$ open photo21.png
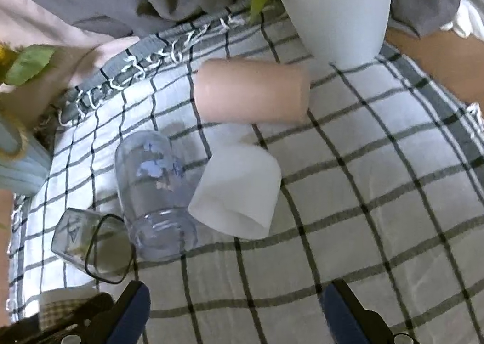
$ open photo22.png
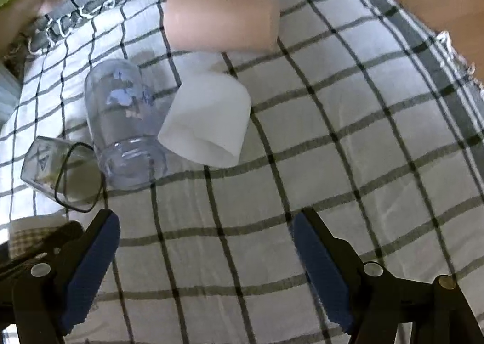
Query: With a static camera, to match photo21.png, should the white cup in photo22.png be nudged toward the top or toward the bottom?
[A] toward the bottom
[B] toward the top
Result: [A] toward the bottom
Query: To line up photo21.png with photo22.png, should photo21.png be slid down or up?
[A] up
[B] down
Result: [A] up
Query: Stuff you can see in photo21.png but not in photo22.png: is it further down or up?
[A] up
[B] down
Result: [A] up
